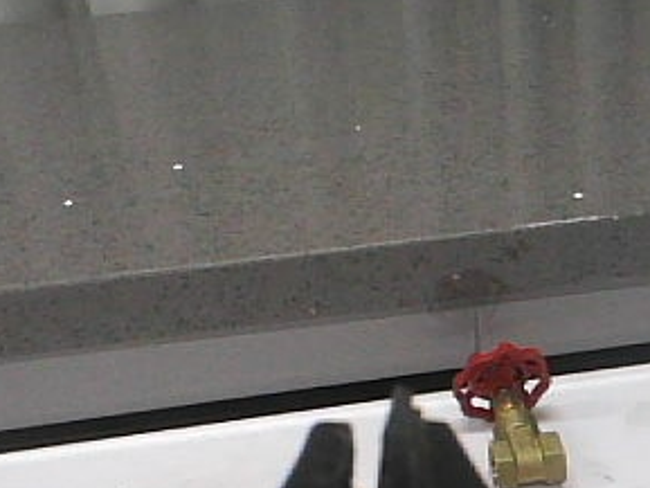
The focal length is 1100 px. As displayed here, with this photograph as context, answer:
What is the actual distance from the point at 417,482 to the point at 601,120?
64.8 cm

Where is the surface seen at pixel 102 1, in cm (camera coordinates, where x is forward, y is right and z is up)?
(116.0, -22.9, 25.1)

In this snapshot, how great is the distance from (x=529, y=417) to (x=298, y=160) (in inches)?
9.61

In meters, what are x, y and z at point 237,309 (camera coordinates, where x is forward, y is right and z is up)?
(0.588, -0.046, -0.035)

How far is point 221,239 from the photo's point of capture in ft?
1.979

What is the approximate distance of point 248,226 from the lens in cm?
61.9

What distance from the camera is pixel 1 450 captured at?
61.1cm

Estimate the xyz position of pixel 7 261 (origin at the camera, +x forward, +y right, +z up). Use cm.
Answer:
(60.3, -16.9, -1.0)

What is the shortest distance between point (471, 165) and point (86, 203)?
0.233 metres

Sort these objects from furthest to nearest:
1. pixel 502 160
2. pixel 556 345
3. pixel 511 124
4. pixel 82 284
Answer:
pixel 511 124
pixel 502 160
pixel 556 345
pixel 82 284

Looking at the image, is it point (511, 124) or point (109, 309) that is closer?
point (109, 309)

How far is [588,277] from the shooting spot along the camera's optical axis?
596 mm

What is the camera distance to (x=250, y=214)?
0.632 meters

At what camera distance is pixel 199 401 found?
61.5cm

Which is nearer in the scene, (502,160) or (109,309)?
(109,309)

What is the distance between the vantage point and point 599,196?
1.983 ft

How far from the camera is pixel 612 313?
60.9 centimetres

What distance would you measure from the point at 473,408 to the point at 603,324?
0.095m

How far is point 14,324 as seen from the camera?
22.91 inches

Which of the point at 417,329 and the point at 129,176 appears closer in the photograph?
the point at 417,329

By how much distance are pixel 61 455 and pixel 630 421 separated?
30.3cm

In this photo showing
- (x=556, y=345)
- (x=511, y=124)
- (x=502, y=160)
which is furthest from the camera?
(x=511, y=124)

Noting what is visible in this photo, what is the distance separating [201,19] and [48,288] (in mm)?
592
